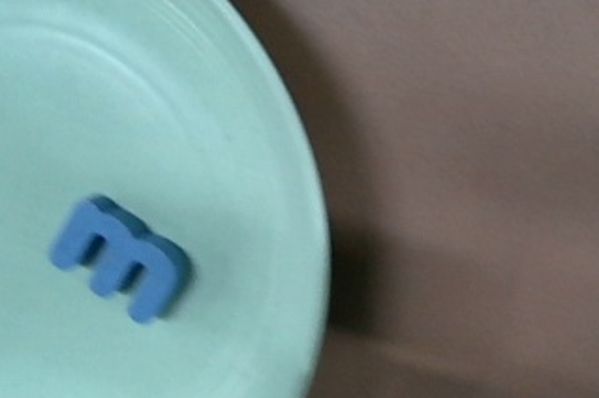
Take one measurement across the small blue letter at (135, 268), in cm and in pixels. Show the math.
True size: about 3.8 cm
Edges: (67, 221), (175, 296)
Size in the image = sqrt((175 - 67)^2 + (296 - 221)^2) = 131 px
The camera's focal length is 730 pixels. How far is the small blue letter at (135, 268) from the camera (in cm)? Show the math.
Depth = focal length * true size / size in the image = 730 * 3.8 / 131 = 21.2 cm
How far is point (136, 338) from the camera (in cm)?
22.3
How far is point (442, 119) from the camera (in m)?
0.20
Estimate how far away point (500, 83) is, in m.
0.20
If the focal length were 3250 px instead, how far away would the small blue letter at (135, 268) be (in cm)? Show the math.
Depth = focal length * true size / size in the image = 3250 * 3.8 / 131 = 94.3 cm
